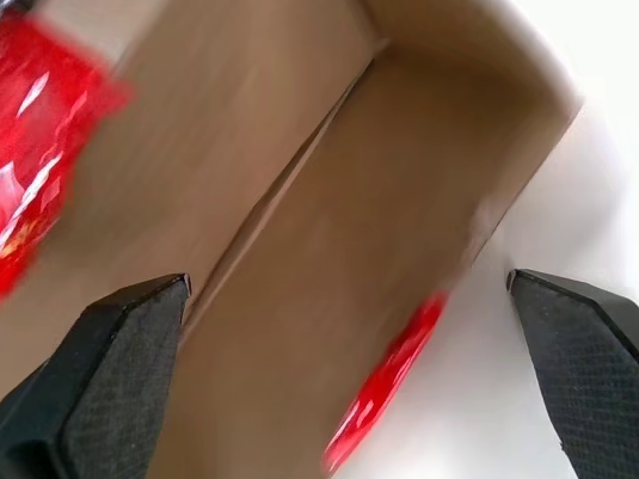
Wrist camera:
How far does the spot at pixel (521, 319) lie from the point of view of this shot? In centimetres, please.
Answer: around 9.1 cm
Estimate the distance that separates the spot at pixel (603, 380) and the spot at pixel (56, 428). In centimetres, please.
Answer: around 7.4 cm
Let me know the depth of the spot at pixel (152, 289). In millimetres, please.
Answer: around 84 mm
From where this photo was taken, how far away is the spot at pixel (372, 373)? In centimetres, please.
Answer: around 9.8 cm
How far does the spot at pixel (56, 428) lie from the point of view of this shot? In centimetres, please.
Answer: around 5.5 cm
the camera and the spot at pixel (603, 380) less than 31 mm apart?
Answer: nope
